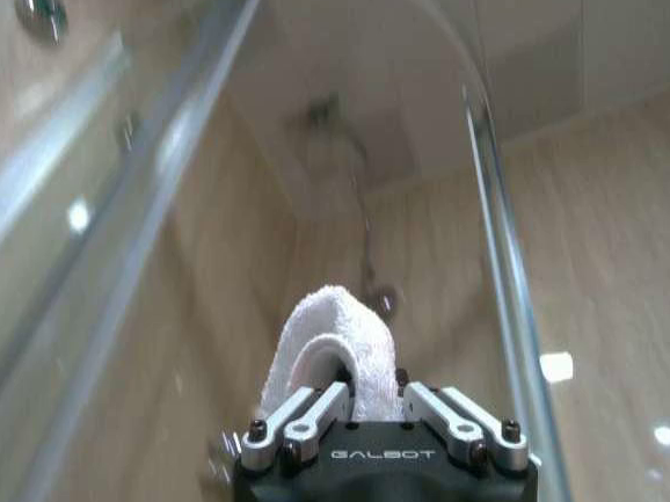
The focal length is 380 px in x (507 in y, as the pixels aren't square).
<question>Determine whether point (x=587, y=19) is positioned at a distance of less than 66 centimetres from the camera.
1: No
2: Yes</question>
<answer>1</answer>
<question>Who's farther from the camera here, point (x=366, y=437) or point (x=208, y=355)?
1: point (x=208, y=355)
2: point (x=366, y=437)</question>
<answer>1</answer>
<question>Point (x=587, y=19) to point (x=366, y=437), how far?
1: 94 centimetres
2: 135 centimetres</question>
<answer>2</answer>
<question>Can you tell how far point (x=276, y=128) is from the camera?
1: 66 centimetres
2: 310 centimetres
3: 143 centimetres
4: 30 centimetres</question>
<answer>3</answer>
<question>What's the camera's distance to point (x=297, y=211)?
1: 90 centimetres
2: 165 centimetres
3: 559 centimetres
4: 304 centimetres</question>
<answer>2</answer>
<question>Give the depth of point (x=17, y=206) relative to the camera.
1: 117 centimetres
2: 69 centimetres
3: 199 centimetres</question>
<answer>2</answer>
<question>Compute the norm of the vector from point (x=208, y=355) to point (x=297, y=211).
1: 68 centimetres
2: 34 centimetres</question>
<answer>1</answer>
